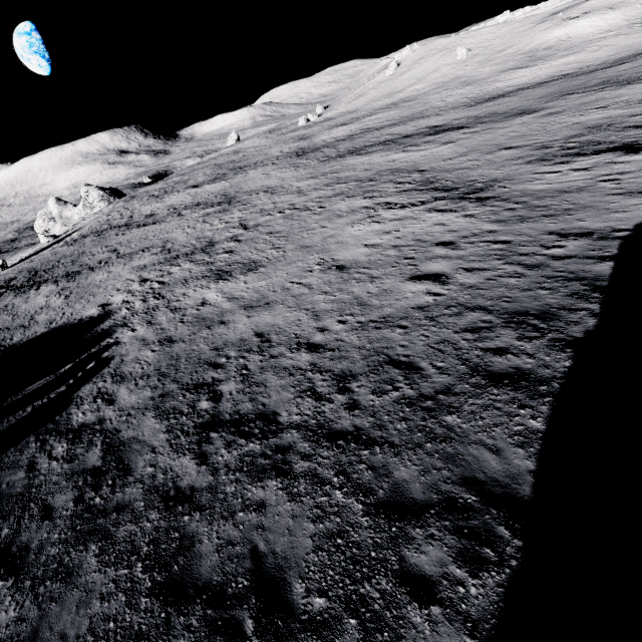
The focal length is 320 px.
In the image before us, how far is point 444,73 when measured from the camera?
75312 mm

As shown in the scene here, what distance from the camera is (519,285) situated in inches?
419

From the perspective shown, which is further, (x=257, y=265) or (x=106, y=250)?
(x=106, y=250)

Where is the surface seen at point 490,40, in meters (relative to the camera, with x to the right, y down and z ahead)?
(40.45, -67.09, 76.81)

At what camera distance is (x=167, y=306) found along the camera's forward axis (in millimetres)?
17828

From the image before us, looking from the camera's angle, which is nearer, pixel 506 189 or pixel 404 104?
pixel 506 189

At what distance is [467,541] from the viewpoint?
4930mm

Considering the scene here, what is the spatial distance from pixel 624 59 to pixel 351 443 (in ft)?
212

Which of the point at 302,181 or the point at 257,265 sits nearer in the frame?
the point at 257,265

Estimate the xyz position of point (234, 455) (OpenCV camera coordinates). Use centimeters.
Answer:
(-220, 342, 813)

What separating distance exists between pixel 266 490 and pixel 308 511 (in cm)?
119

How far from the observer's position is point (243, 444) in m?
8.35

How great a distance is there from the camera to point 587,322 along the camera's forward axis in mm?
8312

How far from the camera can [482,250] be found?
13367 millimetres

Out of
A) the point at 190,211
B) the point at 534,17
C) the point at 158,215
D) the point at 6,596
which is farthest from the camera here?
the point at 534,17

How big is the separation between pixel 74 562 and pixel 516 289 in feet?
44.7

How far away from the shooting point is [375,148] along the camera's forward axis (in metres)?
39.2

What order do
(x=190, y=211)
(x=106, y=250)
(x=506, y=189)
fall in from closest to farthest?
(x=506, y=189) < (x=106, y=250) < (x=190, y=211)

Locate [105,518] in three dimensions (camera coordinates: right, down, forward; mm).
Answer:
(-5074, 4649, 7570)

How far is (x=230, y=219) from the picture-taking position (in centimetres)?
3033

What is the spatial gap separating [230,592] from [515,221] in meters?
16.7

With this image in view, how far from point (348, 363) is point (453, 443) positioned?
4000 mm

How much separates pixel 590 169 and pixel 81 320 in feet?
99.0
